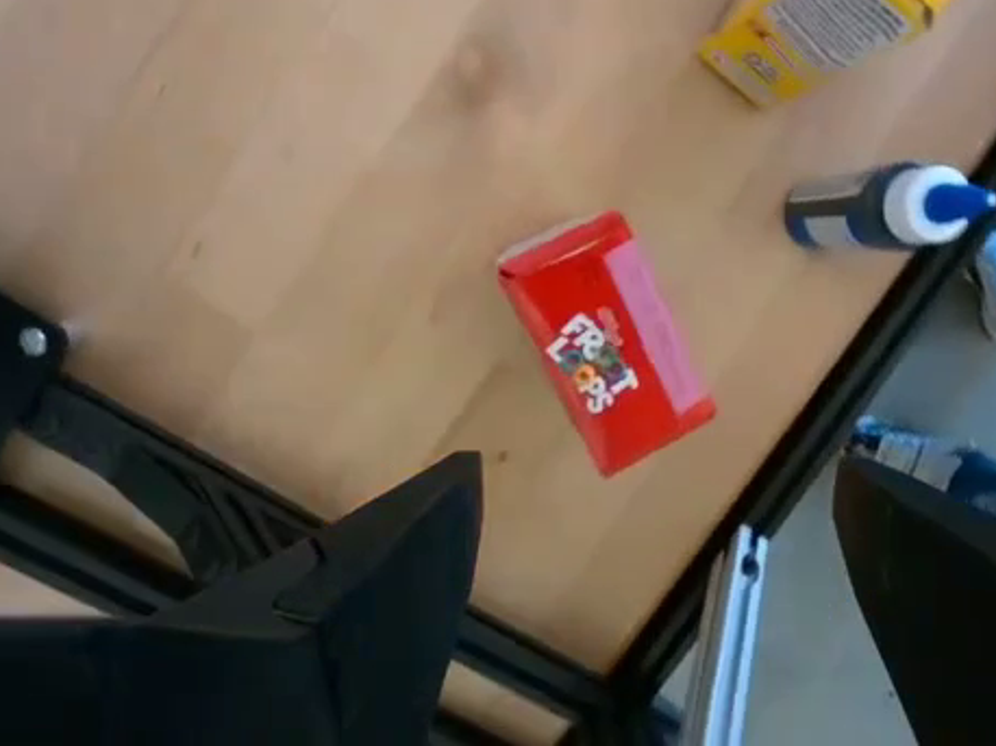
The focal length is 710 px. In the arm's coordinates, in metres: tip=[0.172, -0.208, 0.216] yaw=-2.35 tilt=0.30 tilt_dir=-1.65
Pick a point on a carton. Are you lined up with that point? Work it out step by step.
Carton: pixel (605, 344)
Going straight down, the gripper lands at: (546, 372)
Offset right in the picture ≈ 0.017 m
Offset up in the picture ≈ 0.008 m
Picture right, in the arm's axes = (cos(yaw), sin(yaw)) = (cos(-2.35), sin(-2.35)) = (-0.703, -0.711)
Picture up, in the arm's axes = (-sin(yaw), cos(yaw)) = (0.711, -0.703)
Move = offset right × picture right + offset up × picture up = 0.017 × (-0.703, -0.711) + 0.008 × (0.711, -0.703) = (-0.006, -0.018) m
New position = tip + move = (0.172, -0.208) + (-0.006, -0.018) = (0.166, -0.226) m
Length of the move = √((-0.006)² + (-0.018)²) = 0.019 m
Lined up (within 0.02 m)? 0.019 < 0.02, so yes
